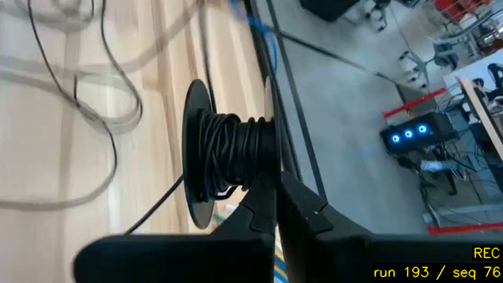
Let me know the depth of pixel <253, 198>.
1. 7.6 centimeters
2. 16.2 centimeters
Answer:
1.
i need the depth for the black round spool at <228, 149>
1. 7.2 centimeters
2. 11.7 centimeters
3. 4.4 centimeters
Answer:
2.
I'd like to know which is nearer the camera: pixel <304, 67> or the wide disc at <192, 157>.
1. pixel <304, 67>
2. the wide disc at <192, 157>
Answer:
2.
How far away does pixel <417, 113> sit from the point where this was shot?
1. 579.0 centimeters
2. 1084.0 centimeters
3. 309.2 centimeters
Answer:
3.
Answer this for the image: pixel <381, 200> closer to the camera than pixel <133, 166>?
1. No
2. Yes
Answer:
1.
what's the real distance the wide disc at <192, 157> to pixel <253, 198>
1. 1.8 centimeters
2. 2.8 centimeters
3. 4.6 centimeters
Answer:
3.
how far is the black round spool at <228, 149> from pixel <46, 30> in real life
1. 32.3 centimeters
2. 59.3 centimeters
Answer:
1.
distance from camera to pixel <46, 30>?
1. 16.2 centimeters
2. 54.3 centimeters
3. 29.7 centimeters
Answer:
3.
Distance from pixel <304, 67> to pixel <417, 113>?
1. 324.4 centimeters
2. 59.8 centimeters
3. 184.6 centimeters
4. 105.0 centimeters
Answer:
3.
